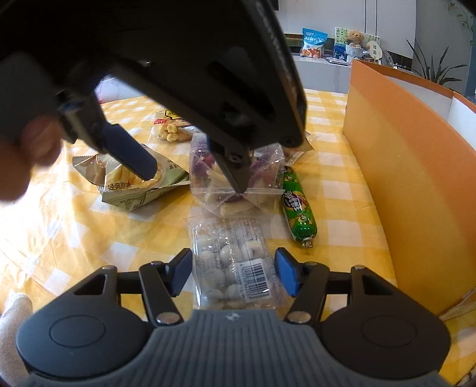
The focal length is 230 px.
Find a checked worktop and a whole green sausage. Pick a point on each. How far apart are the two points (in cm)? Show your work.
Checked worktop: pixel (89, 238), depth ~ 18.6 cm
Whole green sausage: pixel (297, 205), depth ~ 17.2 cm
Gap in the image plane ~ 19.6 cm
Depth gap = 18.6 - 17.2 = 1.4 cm
Total distance = sqrt(gap in the image plane**2 + depth gap**2) = sqrt(19.6**2 + 1.4**2) = 19.6 cm
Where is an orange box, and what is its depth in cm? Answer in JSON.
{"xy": [402, 179], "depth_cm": 15.1}
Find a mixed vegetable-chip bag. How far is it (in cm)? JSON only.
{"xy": [265, 174], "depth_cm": 15.3}
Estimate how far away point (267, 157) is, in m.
0.153
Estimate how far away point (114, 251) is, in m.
0.174
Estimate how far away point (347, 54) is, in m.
1.251
